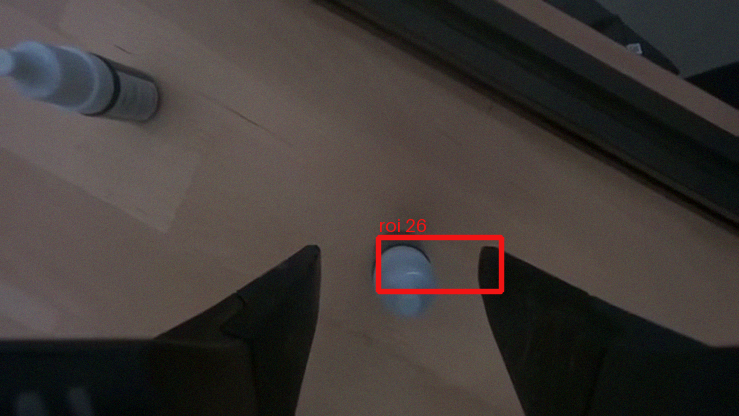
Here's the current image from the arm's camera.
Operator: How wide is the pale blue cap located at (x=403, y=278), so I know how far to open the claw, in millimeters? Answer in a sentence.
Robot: It measures about 18 millimeters.
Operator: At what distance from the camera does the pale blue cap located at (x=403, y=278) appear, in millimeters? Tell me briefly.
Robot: 99 millimeters from the camera.
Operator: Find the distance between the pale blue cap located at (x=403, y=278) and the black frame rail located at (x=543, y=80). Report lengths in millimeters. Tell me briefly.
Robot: Looks like 76 millimeters.
